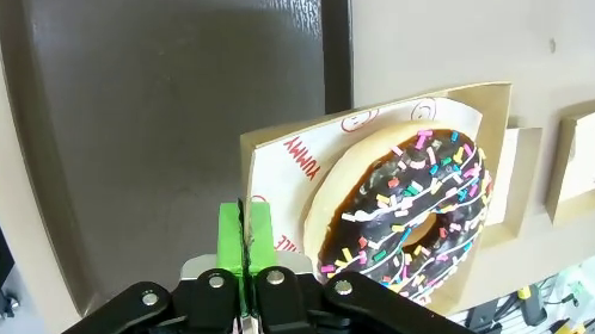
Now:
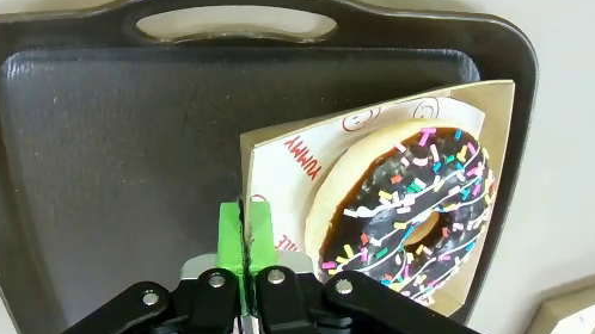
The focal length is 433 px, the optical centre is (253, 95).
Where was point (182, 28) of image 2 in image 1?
out of view
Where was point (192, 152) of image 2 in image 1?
[143, 6]
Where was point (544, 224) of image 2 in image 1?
[406, 57]
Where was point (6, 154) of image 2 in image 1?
[27, 28]
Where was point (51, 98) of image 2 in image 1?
out of view
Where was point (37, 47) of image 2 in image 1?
out of view
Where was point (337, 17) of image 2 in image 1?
out of view
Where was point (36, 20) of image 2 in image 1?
out of view
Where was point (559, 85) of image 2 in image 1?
out of view
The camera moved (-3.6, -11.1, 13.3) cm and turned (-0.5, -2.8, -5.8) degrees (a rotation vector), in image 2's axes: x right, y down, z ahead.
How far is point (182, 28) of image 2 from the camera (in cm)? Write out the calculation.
In image 1: out of view, so can't triangulate
Depth ≈ 19.0 cm
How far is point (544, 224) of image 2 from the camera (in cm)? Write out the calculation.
In image 1: (406, 57)
Lens distortion: too large to triangulate
Depth ≈ 23.7 cm
